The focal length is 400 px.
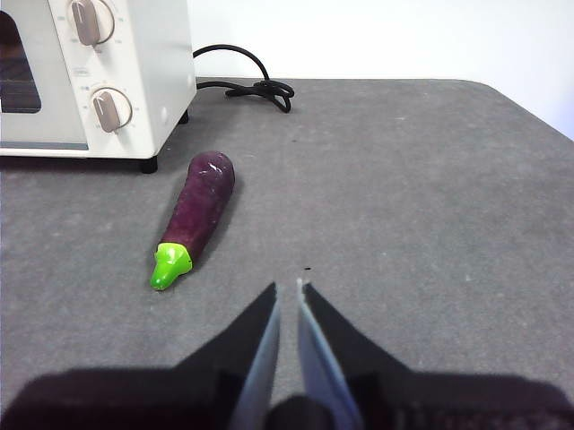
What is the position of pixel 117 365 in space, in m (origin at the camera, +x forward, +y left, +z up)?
(0.237, 0.103, -0.089)

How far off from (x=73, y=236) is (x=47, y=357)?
122 millimetres

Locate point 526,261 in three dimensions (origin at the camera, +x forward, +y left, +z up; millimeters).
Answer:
(328, -188, -39)

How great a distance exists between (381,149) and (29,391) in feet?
1.37

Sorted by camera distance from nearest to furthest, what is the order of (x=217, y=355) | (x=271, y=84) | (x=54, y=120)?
(x=217, y=355) < (x=54, y=120) < (x=271, y=84)

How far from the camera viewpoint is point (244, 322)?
98mm

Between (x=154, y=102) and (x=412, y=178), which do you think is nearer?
(x=154, y=102)

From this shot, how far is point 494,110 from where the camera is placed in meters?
0.63

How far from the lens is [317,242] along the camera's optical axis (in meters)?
0.34

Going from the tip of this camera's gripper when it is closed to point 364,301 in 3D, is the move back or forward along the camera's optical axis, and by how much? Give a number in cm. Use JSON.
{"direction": "forward", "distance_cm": 15.1}

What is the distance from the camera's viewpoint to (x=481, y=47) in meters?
0.73

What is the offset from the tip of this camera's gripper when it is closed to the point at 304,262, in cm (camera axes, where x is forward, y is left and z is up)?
(18.4, -0.8, -1.3)

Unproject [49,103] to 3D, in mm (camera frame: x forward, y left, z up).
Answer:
(367, 221, 100)

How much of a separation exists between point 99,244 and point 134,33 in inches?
7.00

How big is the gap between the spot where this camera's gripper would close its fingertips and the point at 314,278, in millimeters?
172

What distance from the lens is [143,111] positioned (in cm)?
37.3

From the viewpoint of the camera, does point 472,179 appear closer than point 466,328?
No

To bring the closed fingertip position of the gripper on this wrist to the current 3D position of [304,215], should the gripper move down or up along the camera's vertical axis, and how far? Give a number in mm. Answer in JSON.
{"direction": "up", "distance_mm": 24}

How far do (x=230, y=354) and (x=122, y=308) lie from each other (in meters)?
0.22

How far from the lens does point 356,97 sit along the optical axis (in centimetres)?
67.0

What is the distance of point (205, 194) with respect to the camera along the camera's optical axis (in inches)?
13.13

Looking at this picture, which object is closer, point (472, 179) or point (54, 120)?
point (54, 120)

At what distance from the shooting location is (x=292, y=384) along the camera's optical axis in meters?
0.23

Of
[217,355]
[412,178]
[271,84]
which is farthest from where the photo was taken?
[271,84]

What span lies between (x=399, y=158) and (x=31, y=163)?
1.344 ft

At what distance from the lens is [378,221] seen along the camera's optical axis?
0.37 meters

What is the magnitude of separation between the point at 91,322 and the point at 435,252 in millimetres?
260
